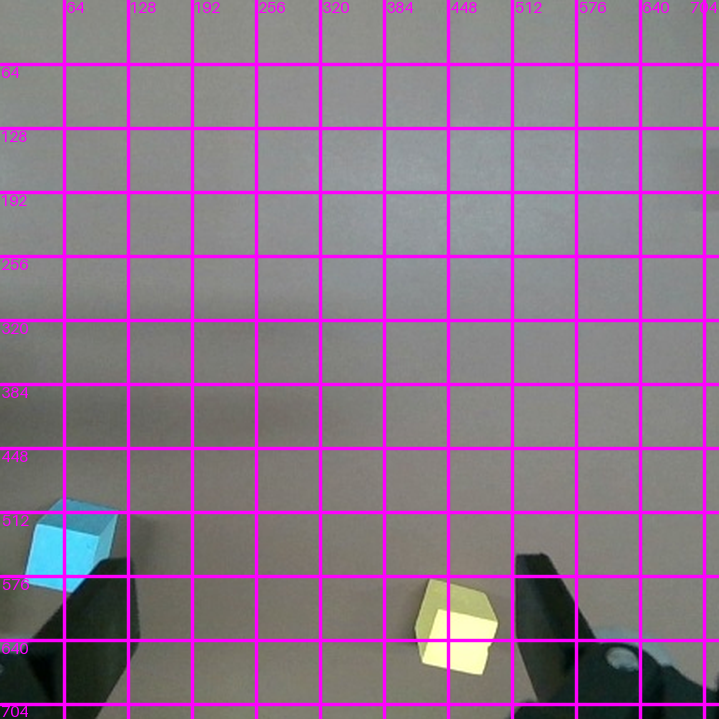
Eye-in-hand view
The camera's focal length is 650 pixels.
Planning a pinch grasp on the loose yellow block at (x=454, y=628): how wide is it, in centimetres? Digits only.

7.8

